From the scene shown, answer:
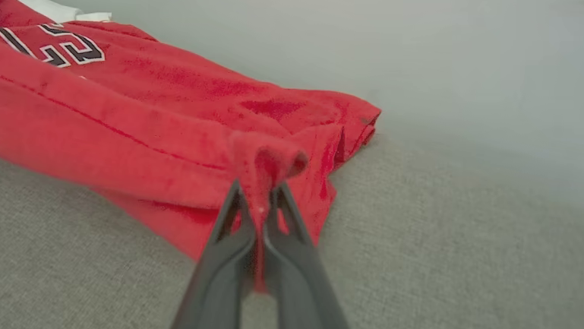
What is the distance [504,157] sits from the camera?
1.502ft

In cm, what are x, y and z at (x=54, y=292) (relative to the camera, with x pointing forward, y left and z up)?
(17.6, 12.1, -6.6)

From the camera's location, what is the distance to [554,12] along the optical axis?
0.346 metres

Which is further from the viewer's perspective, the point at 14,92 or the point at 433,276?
the point at 433,276

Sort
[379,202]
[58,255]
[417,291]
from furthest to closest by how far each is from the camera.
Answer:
[379,202] → [417,291] → [58,255]

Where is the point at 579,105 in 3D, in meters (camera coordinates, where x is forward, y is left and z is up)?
(0.390, -0.285, 0.059)

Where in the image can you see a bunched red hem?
(269, 161)

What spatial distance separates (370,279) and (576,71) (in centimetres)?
31.5

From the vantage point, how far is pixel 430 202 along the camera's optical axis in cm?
26.3

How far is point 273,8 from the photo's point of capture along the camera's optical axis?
42.9 cm

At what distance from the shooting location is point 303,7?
16.41 inches

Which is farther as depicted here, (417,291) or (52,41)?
(52,41)

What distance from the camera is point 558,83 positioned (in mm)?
384

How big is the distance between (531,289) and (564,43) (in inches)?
9.84

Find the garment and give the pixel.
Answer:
(113, 93)

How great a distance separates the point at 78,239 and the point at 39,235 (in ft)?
0.074

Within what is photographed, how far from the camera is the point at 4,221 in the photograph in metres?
0.197

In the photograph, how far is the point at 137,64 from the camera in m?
0.292
